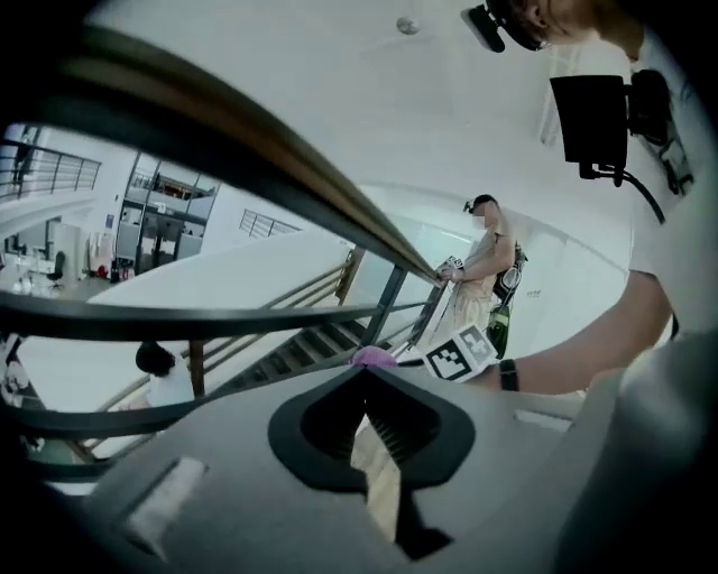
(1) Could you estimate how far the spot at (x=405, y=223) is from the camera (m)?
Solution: 4.1 m
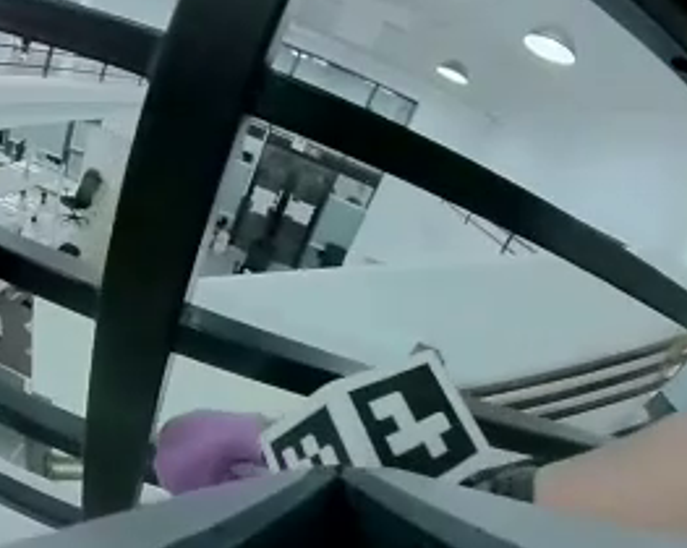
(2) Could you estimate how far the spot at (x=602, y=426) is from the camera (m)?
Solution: 2.3 m
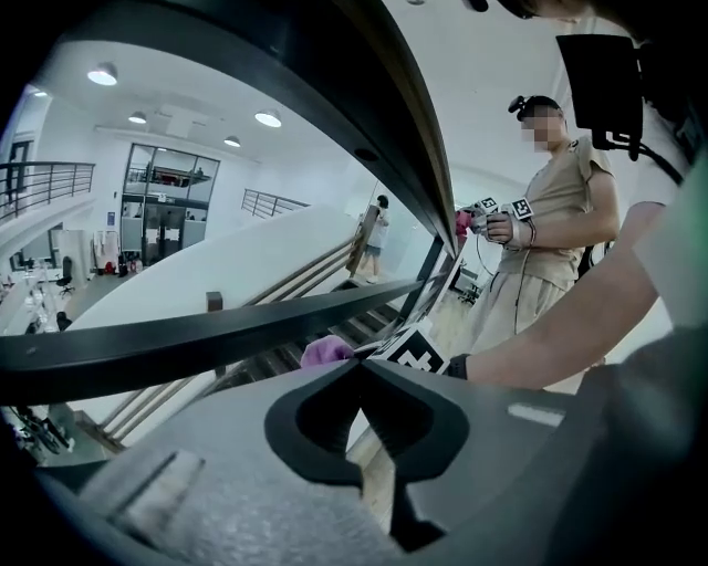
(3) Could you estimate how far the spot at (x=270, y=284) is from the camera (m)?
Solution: 1.7 m
